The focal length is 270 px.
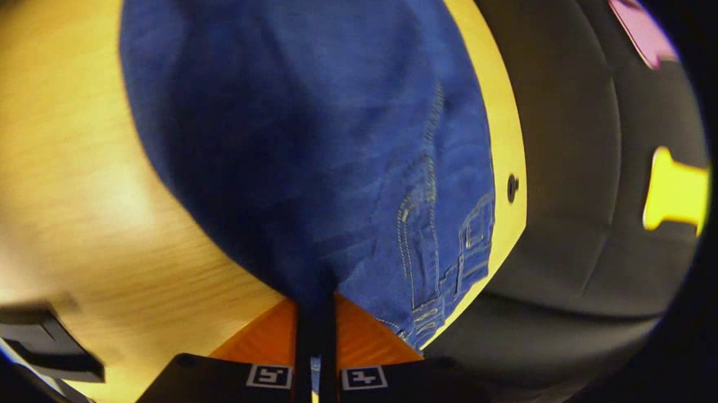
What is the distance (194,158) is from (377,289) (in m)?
0.132

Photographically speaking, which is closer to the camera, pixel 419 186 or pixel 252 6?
pixel 252 6

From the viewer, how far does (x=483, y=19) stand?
1.246 feet

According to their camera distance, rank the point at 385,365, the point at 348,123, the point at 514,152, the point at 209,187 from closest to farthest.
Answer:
the point at 385,365, the point at 209,187, the point at 348,123, the point at 514,152

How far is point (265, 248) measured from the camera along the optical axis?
0.111 metres

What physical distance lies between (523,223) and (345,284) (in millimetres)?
527

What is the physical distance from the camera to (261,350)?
0.248 feet

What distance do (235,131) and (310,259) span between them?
0.077 metres

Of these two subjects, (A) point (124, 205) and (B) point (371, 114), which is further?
(B) point (371, 114)

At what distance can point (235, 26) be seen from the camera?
0.087 meters

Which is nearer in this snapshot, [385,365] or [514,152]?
[385,365]

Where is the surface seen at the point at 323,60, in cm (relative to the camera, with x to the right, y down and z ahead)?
(-1.6, -8.4, 11.8)

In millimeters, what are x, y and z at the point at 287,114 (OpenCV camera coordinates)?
(-32, -46, 112)

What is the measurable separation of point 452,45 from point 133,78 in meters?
0.319

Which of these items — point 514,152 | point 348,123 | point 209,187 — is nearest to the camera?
point 209,187

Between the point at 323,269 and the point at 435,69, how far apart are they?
0.715 ft

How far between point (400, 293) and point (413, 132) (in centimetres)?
12.4

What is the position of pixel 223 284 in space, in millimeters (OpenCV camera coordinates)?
(-62, 47, 107)

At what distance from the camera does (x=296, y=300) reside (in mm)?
123

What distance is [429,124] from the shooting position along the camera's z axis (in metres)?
0.173

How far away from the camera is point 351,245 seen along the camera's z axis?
0.462ft

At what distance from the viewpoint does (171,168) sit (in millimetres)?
84

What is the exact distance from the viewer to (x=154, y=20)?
6.1 cm
